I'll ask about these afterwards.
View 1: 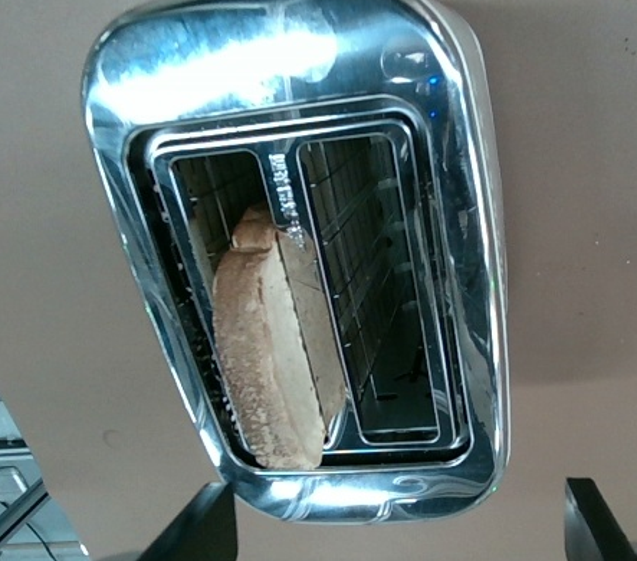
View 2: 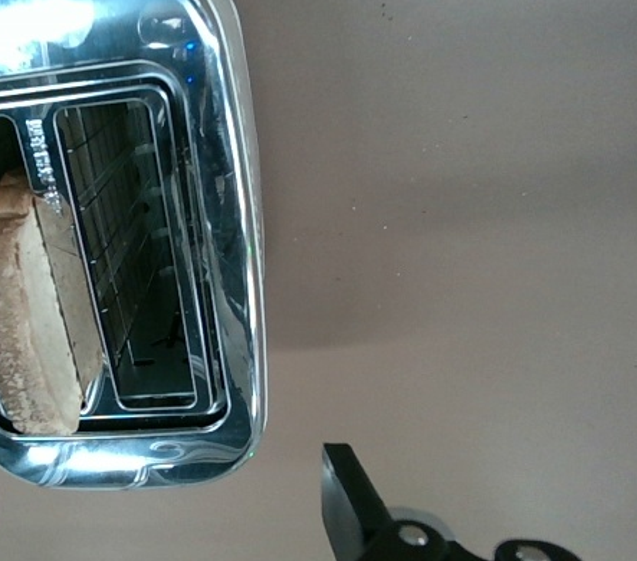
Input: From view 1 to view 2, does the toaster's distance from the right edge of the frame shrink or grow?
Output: grow
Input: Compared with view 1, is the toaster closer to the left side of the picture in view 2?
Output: yes
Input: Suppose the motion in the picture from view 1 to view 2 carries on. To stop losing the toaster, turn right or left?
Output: left
